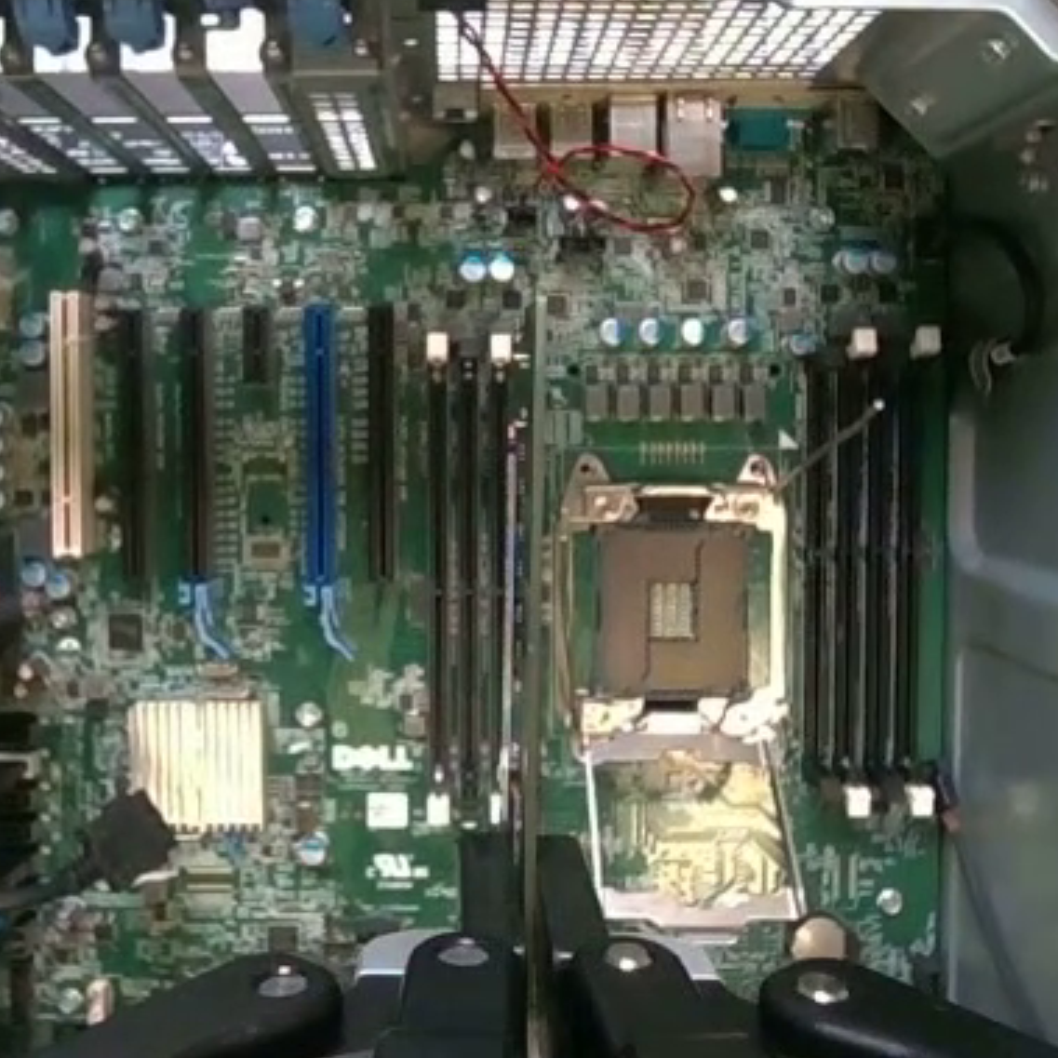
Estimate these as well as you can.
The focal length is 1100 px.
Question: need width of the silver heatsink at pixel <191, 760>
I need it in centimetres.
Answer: 4.3 centimetres

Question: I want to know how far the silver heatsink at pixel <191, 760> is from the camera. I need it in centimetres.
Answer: 36.3 centimetres

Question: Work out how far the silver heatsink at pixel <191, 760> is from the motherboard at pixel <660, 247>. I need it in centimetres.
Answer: 23.1 centimetres

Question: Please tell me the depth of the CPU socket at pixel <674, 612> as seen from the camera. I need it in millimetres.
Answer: 366 millimetres

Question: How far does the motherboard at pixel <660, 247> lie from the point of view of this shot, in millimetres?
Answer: 364 millimetres

